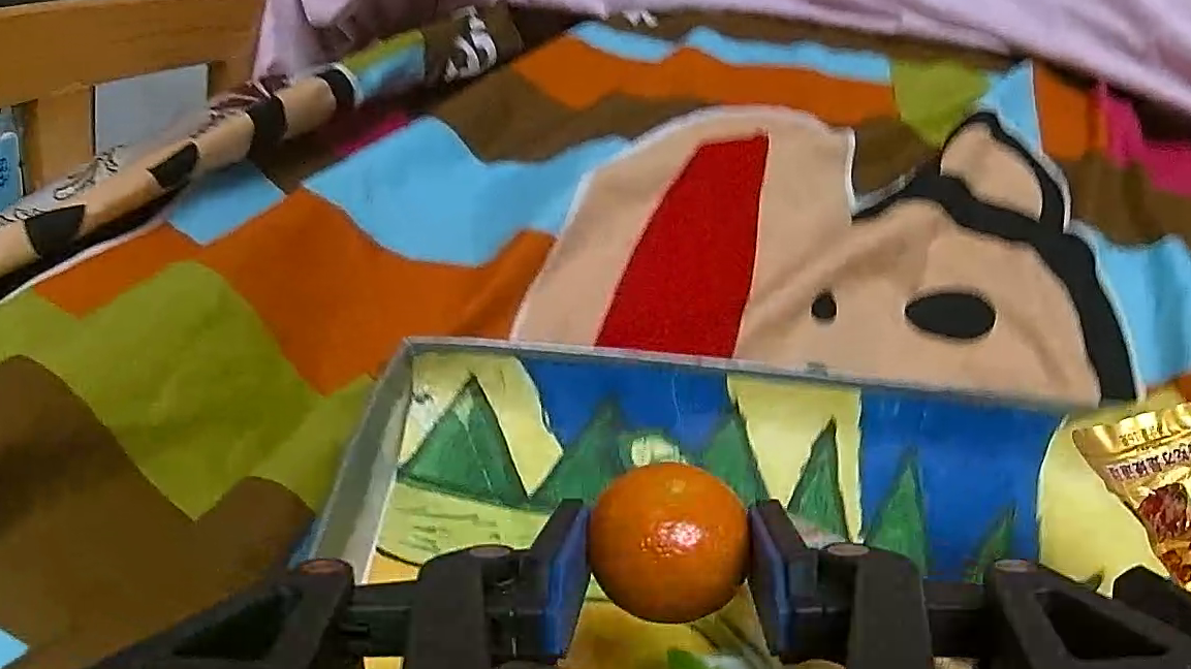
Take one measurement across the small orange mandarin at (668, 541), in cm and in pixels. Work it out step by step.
Real size ≈ 3.2 cm
Edges: (664, 622), (673, 462)
Apparent size = √((673 - 664)² + (622 - 462)²) = 160 px
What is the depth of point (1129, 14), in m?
0.437
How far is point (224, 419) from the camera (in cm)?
21.3
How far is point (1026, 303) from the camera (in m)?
0.346
